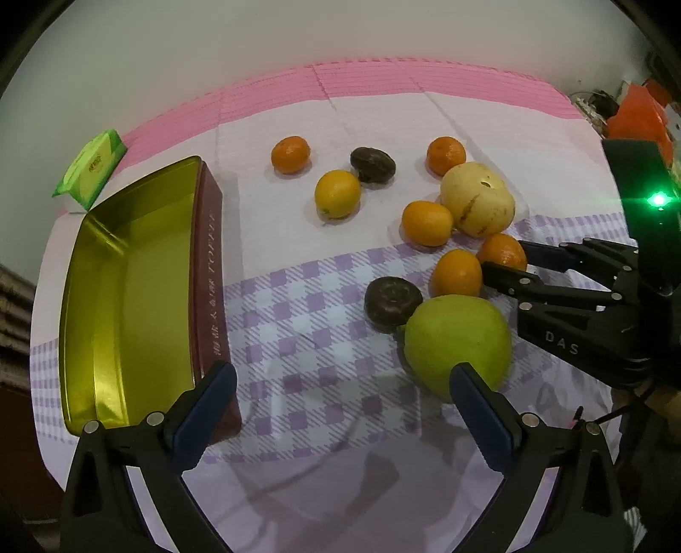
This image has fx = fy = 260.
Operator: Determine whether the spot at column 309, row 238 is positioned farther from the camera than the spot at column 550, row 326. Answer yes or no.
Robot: yes
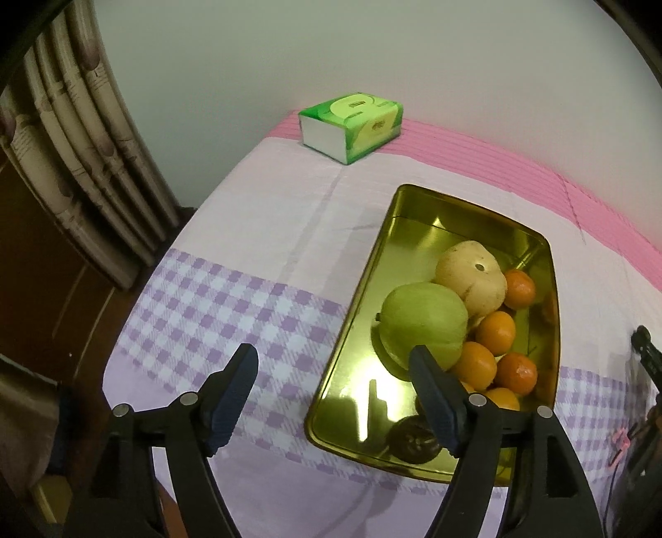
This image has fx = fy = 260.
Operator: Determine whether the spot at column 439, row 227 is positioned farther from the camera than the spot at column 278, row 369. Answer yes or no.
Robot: yes
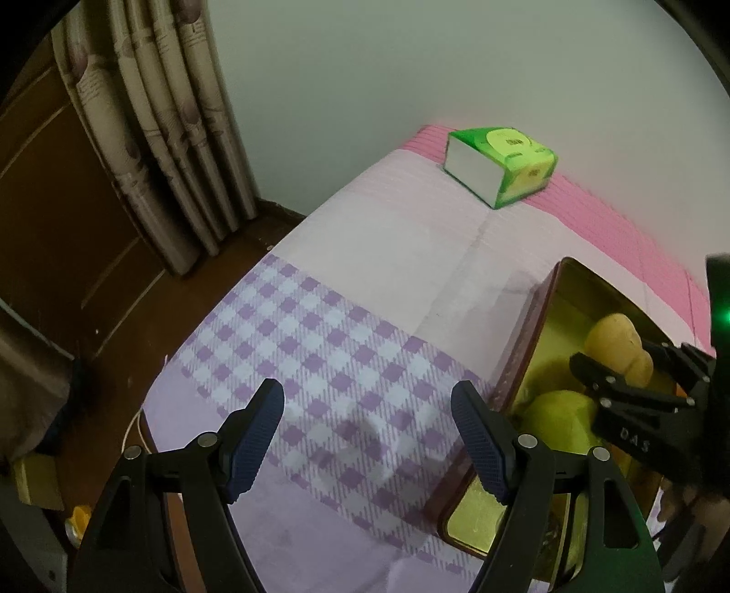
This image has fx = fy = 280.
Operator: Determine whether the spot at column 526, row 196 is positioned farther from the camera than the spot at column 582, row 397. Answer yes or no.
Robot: yes
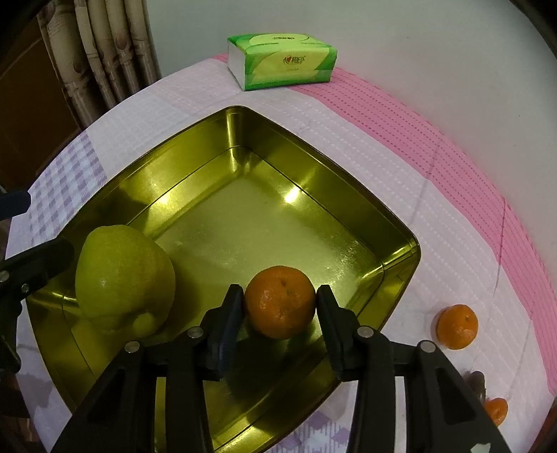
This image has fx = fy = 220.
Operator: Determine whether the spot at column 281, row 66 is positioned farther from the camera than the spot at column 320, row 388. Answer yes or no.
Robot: yes
